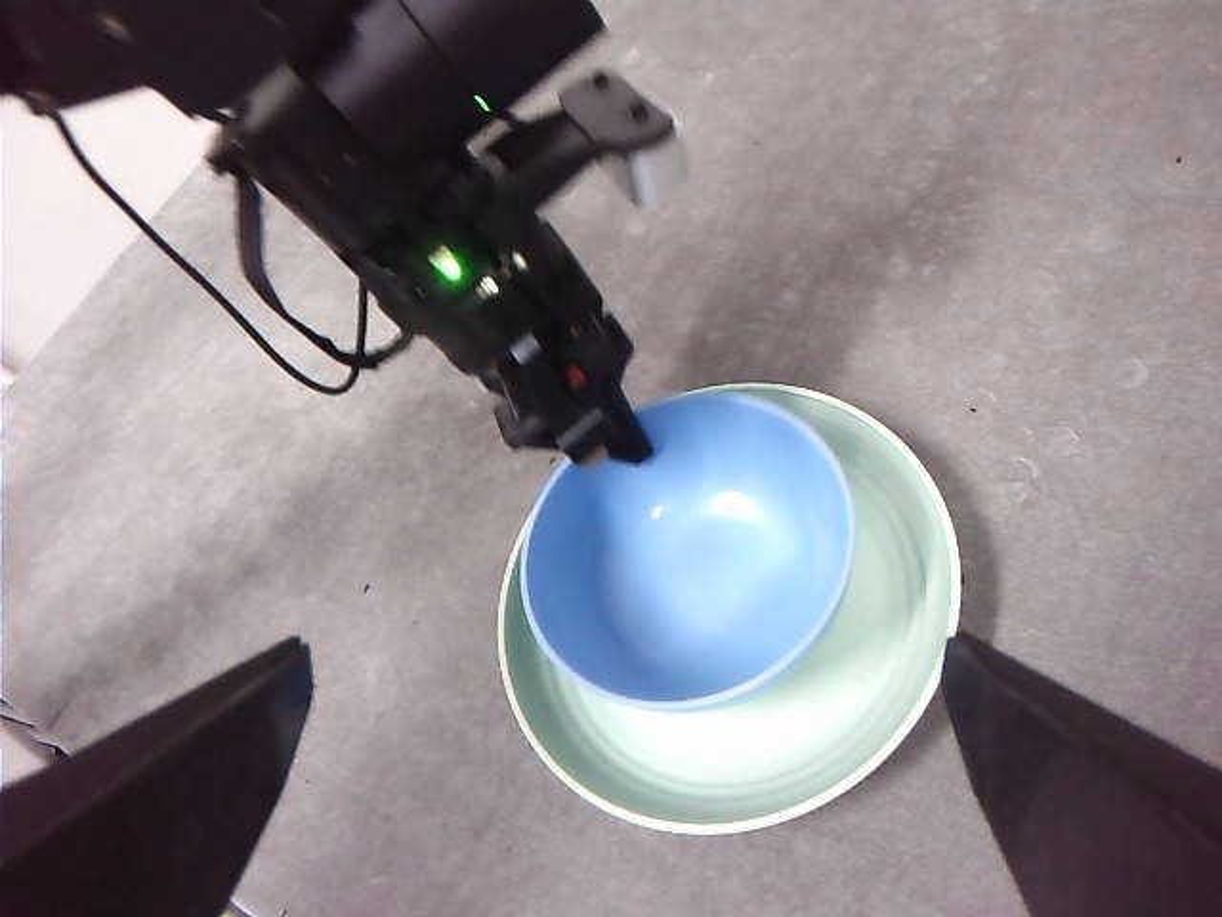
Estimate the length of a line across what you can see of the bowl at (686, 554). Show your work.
True size ≈ 13.6 cm
Edge pixels: (548, 654), (833, 457)
Size in pixels = √((833 − 548)² + (654 − 457)²) = 346 px
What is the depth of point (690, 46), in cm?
61.6
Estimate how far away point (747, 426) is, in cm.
36.1
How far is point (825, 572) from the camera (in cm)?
34.3
